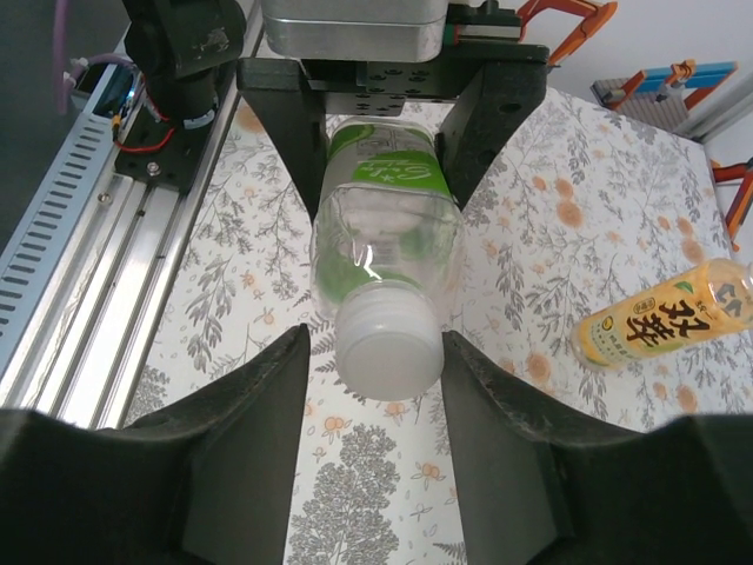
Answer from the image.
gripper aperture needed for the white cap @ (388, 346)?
1.2 in.

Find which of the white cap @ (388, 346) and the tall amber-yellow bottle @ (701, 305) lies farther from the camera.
The tall amber-yellow bottle.

